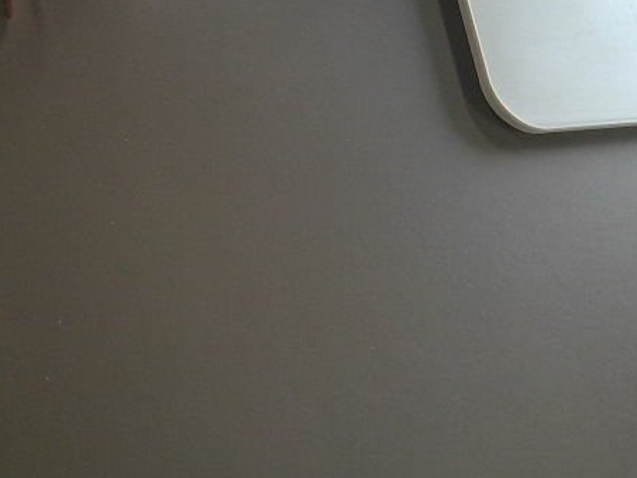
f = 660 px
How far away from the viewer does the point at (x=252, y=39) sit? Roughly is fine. 13 inches
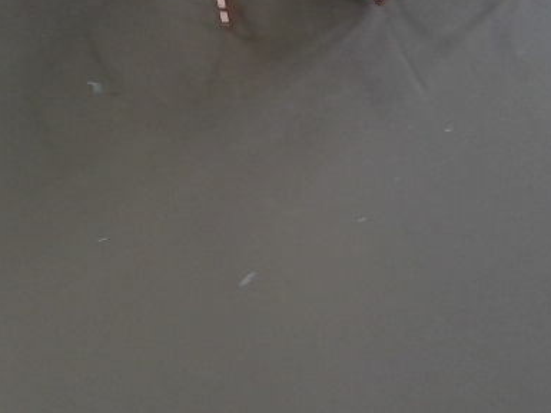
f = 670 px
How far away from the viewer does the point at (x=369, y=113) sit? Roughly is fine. 15 inches
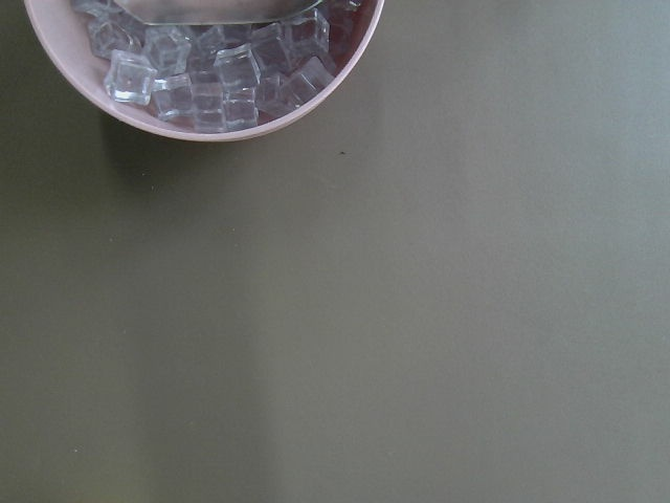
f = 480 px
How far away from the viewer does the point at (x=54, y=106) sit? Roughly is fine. 14 inches
